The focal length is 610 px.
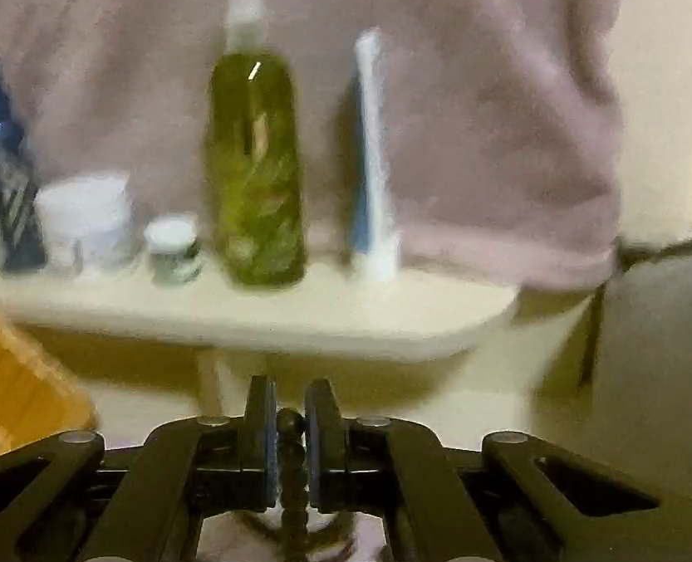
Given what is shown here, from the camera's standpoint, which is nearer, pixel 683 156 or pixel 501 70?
pixel 501 70

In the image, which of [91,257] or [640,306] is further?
[91,257]

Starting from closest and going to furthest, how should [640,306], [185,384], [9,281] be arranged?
[640,306]
[9,281]
[185,384]

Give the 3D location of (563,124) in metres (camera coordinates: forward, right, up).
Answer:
(0.329, 0.124, 0.086)

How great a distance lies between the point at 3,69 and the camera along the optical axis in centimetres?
37.5

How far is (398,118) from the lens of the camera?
13.66 inches

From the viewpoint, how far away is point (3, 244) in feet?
1.26

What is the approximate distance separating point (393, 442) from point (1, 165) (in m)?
0.37

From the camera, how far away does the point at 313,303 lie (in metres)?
0.35

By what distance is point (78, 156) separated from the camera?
0.40m

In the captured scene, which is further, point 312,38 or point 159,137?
point 159,137

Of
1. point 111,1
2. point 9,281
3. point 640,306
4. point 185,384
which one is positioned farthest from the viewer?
point 185,384

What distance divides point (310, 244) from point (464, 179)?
10.3 centimetres

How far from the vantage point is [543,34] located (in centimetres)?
31.5

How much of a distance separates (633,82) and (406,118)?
0.495 feet

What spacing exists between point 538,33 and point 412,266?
0.16 metres

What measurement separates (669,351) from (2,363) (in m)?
0.39

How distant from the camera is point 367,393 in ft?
1.43

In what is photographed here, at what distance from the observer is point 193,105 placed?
1.215 ft

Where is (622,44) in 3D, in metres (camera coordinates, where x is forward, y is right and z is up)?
(0.340, 0.176, 0.143)

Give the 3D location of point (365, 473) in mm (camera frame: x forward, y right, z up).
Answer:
(88, 3, -28)

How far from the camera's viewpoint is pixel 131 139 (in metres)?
0.39

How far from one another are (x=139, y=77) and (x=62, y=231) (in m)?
0.11
